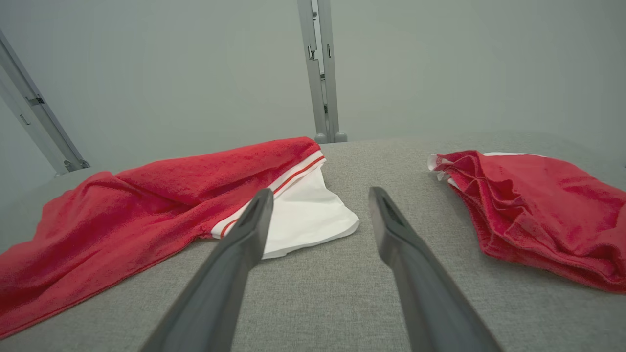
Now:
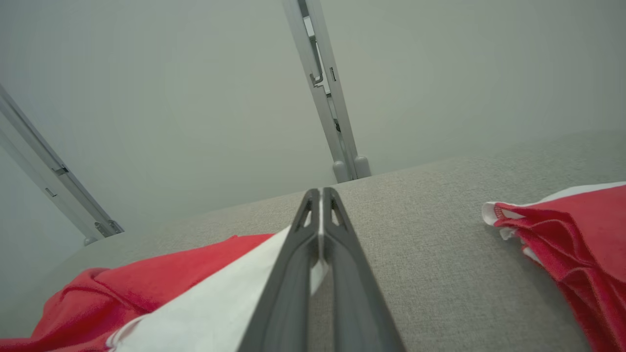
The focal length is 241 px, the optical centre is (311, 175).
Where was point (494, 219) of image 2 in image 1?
[434, 166]
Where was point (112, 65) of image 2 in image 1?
[112, 0]
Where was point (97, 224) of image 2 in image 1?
[66, 162]
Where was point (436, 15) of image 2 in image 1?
[426, 17]
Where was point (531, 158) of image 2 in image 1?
[473, 140]
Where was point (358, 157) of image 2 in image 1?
[339, 133]
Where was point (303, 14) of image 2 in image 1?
out of view
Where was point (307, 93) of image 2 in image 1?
[302, 66]
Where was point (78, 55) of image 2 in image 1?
out of view
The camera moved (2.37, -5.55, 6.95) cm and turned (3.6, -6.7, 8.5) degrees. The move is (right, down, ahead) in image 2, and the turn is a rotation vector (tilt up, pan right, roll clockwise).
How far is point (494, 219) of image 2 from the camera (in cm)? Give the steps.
Same point in image 1: (434, 166)
Lens distortion: small
With the camera's turn undone = (434, 166) rotated by (-3.6, 6.7, -8.5) degrees = (470, 160)
Disparity in y = 160 - 219 = -59 px
Pixels from centre = 160 - 175 = -15 px
Depth = (focal length * move down - pixels from centre * move ahead) / disparity = (241 * (-5.55) - (-15) * 6.95) / (-59) = (-1337.55 - (-104.25)) / (-59) = -1233.3 / (-59) = 20.9 cm
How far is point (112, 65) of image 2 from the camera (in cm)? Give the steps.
Same point in image 1: (112, 0)
Lens distortion: too large to triangulate
Depth: about 66.9 cm
